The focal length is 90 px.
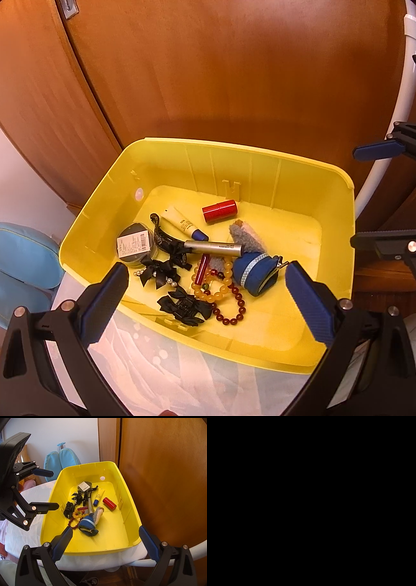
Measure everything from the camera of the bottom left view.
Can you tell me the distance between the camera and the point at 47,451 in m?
0.832

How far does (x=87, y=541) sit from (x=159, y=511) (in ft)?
0.803

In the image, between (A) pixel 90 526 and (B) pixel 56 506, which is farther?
(A) pixel 90 526

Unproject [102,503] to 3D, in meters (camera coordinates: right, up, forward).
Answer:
(-0.003, -0.004, 0.344)

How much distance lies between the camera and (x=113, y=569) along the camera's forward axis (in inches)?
27.22

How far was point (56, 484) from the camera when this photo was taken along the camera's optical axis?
261 mm

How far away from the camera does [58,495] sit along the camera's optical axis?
27.6 centimetres

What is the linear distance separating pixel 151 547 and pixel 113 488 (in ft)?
1.140

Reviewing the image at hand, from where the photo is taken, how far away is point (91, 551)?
0.446 feet

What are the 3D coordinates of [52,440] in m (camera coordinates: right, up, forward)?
(-0.678, 0.803, 0.745)

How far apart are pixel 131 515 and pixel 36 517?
1.388 ft

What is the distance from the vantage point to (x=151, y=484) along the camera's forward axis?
234mm

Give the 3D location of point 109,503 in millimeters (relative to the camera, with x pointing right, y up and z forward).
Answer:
(21, -4, 312)

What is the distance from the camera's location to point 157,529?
8.86 inches

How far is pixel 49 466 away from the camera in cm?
70.6

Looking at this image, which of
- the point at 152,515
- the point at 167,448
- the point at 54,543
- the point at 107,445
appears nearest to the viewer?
the point at 54,543

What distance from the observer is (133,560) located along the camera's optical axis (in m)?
0.206

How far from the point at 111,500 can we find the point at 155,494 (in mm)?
162

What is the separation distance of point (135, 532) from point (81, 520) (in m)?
0.161

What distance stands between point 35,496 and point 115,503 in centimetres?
47.6

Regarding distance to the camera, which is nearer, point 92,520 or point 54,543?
point 54,543

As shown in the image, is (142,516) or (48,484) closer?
(142,516)

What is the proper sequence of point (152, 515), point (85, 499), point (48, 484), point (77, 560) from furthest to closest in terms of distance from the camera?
1. point (48, 484)
2. point (85, 499)
3. point (152, 515)
4. point (77, 560)
